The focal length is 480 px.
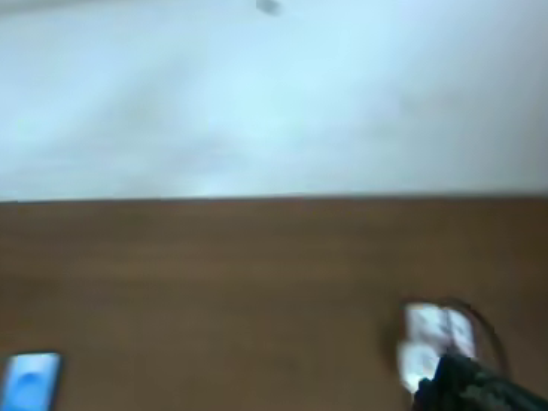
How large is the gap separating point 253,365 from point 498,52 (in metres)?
0.46

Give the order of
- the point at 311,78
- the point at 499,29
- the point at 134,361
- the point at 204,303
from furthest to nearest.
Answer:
the point at 204,303, the point at 134,361, the point at 311,78, the point at 499,29

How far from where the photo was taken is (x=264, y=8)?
0.52 metres

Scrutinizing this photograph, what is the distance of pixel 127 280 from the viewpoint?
0.71m

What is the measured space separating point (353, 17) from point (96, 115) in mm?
363

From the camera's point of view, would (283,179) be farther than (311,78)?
Yes

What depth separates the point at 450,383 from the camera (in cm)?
9.4

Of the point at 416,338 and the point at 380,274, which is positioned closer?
the point at 416,338

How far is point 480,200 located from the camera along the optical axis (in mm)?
744

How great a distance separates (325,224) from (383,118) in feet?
0.60

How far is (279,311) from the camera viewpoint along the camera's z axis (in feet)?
2.17

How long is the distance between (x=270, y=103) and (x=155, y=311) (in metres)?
0.33

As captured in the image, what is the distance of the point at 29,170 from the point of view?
29.79 inches

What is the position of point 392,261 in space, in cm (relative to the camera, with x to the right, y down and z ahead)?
(15.8, 7.6, 69.5)

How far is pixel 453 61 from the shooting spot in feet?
1.87

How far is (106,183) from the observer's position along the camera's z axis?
2.553 ft

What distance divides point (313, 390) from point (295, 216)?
0.26 metres

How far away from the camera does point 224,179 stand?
75.4 centimetres

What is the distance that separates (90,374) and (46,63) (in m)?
0.42

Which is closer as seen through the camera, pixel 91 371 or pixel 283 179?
pixel 91 371

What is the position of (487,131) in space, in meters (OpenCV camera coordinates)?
(0.266, -0.094, 0.653)

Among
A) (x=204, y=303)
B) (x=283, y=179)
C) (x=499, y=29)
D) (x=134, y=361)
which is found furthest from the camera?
(x=283, y=179)

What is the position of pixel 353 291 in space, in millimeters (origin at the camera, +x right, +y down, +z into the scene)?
(103, 115, 673)
